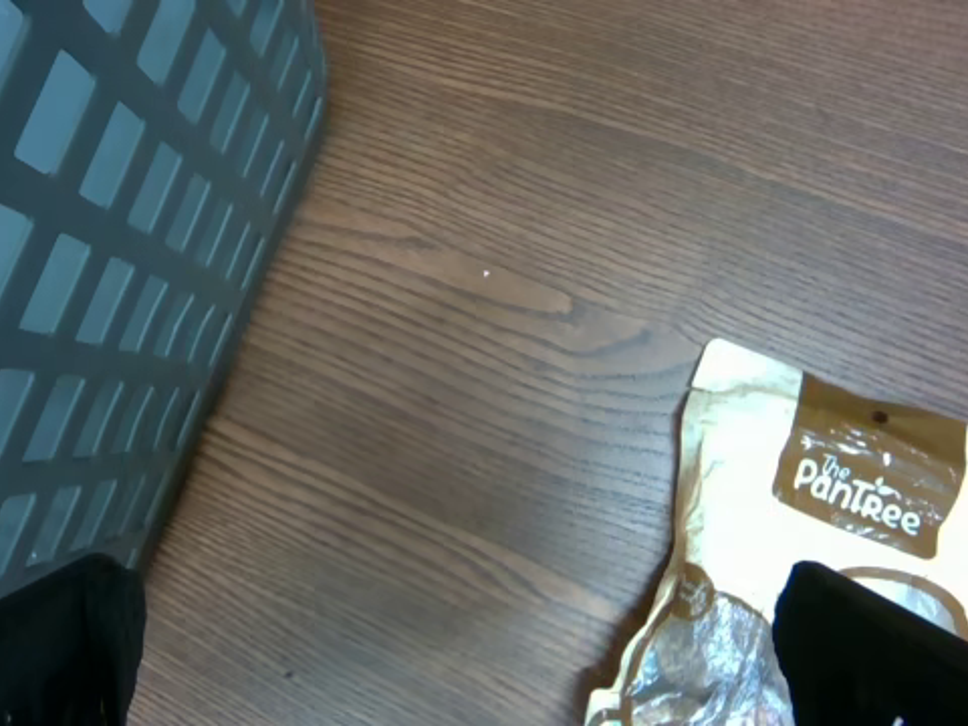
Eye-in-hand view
Input: How far is the grey lattice basket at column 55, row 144 from the fingertips, broken down into sideways, up-down and forward-back? Roughly is fine.
Output: 91 millimetres left, 51 millimetres up and 88 millimetres forward, relative to the hand.
Input: For the next grasp on the snack bag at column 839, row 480, shift left or shift right?
Output: Easy: right.
Input: Robot self-check: advance 300 millimetres in gripper direction; still short of the snack bag?
Output: No
